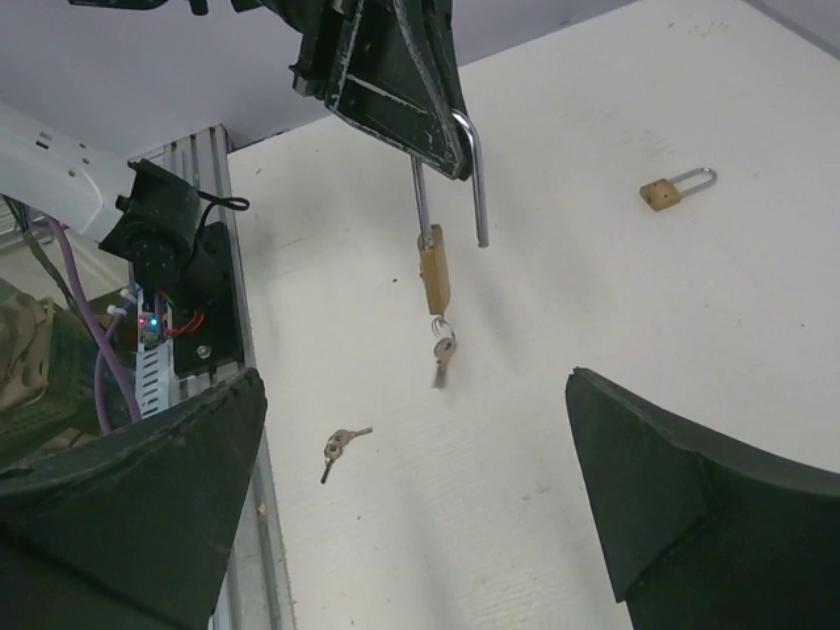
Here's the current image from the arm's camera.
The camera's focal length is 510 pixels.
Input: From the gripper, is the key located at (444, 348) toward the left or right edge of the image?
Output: right
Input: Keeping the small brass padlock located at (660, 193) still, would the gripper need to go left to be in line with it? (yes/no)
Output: no
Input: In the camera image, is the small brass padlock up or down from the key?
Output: up
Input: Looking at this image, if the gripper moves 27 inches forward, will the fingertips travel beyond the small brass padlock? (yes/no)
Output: yes
